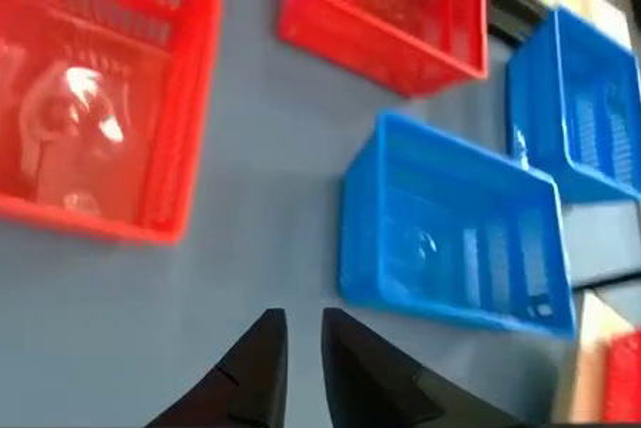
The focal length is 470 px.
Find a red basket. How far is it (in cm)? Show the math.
Location: (408, 42)
Opposite edges: (305, 47), (487, 47)
Apparent size = 487 - 305 = 182 px
True size: about 12.3 cm
Distance from the camera = focal length * true size / apparent size = 470 * 12.3 / 182 = 31.8 cm
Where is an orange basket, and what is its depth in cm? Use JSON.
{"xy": [36, 115], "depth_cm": 23.3}
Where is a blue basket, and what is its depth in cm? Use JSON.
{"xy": [577, 108], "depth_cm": 43.7}
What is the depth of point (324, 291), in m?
0.282
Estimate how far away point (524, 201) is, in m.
0.322
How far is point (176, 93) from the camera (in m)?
0.237
